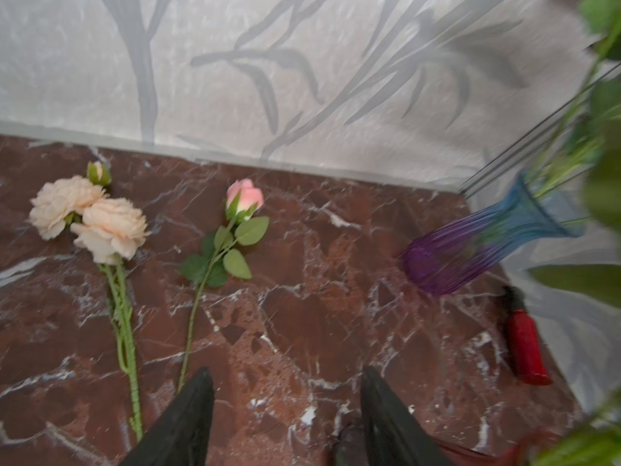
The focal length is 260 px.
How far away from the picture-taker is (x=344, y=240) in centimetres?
48.7

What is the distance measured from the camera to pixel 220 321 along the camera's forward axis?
326mm

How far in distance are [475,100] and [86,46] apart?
0.65m

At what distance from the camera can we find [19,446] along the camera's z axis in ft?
0.67

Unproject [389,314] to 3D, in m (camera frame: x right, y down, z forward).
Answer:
(0.127, 0.126, 0.451)

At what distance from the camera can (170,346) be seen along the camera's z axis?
0.29 meters

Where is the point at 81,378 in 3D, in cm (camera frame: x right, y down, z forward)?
(-22.8, 13.6, 24.1)

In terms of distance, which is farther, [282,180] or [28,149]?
[282,180]

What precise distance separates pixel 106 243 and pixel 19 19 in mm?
249

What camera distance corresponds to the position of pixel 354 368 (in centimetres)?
37.8

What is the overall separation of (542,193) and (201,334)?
49.3 cm

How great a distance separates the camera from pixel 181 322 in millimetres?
305

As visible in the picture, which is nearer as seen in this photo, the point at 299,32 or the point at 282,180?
the point at 299,32

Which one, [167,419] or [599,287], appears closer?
[167,419]

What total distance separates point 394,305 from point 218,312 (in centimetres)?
29.4

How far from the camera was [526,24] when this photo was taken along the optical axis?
1.441ft

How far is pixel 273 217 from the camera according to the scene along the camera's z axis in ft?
1.45
